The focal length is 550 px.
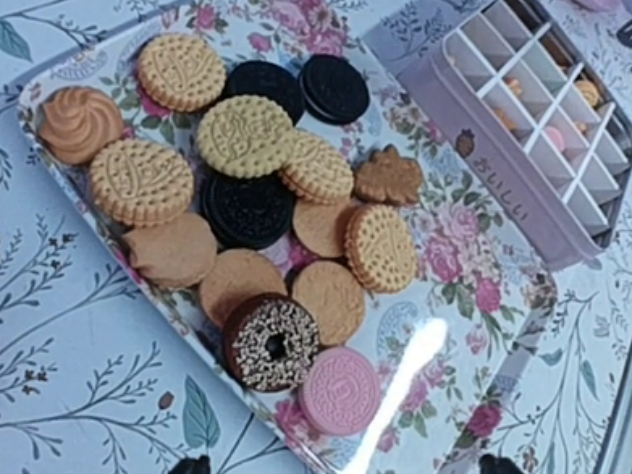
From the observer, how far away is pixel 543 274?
35.1cm

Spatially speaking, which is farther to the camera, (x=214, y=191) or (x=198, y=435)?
(x=214, y=191)

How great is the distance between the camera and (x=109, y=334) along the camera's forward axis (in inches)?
8.98

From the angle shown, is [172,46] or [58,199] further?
[172,46]

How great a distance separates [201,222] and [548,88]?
0.305 meters

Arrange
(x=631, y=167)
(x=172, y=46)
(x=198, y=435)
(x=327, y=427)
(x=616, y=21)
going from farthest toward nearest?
(x=616, y=21) → (x=631, y=167) → (x=172, y=46) → (x=327, y=427) → (x=198, y=435)

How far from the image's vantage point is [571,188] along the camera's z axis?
1.135ft

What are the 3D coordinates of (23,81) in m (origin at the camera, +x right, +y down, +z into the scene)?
(-0.147, -0.075, 0.242)

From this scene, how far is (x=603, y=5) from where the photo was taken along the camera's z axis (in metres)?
0.594

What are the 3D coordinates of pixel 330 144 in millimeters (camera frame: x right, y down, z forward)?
(8, -54, 317)

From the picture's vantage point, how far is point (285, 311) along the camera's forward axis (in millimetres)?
242

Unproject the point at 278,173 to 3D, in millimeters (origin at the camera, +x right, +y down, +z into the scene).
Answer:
(-19, -31, 273)

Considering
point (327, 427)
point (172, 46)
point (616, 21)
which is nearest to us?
point (327, 427)

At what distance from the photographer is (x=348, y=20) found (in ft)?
1.212

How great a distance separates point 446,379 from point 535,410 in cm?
8.4

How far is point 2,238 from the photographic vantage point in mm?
217

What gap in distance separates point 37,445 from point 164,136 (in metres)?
0.158

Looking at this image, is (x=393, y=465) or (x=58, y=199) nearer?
(x=58, y=199)

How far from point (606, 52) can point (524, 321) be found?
0.439 meters

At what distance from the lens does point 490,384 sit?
31.5 cm

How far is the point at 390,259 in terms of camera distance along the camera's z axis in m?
0.289

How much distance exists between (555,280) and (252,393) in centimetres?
22.8

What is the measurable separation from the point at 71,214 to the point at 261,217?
90 mm
